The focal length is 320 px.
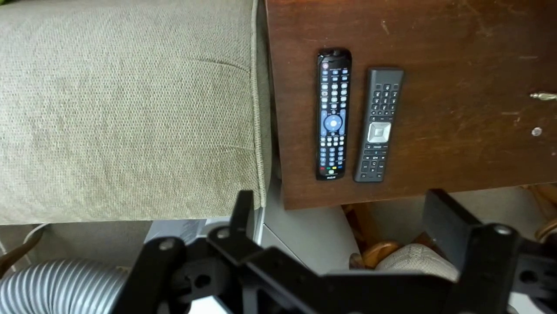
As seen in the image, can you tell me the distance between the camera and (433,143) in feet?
1.777

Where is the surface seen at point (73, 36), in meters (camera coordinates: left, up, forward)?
(0.248, 0.146, 0.383)

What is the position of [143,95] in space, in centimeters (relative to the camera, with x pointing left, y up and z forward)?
(15.7, 7.2, 36.6)

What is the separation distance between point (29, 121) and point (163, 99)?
14.9cm

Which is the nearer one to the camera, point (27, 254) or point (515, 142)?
point (515, 142)

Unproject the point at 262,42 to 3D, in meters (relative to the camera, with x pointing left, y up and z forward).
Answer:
(0.026, 0.170, 0.468)

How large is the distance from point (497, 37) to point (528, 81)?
3.81 inches

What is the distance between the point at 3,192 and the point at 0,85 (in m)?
0.129

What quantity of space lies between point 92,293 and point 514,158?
0.838m

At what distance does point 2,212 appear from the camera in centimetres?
41.2

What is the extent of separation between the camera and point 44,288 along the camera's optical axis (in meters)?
0.642

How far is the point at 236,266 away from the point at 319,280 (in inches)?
1.14

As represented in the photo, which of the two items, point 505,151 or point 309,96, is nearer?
point 309,96

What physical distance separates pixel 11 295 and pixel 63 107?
526 mm

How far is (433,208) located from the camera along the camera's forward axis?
5.91 inches

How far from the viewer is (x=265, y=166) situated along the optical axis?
0.432 metres

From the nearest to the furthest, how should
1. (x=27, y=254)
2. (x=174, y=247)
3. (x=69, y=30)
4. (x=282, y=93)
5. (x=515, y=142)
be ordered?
(x=174, y=247), (x=69, y=30), (x=282, y=93), (x=515, y=142), (x=27, y=254)

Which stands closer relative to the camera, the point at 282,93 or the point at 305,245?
the point at 282,93

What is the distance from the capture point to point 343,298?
0.074 meters

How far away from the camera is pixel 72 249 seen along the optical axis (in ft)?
4.339

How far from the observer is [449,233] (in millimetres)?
137

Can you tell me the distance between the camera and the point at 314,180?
0.562 metres

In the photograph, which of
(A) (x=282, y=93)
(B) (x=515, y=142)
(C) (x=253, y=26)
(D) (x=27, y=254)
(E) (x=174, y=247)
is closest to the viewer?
(E) (x=174, y=247)
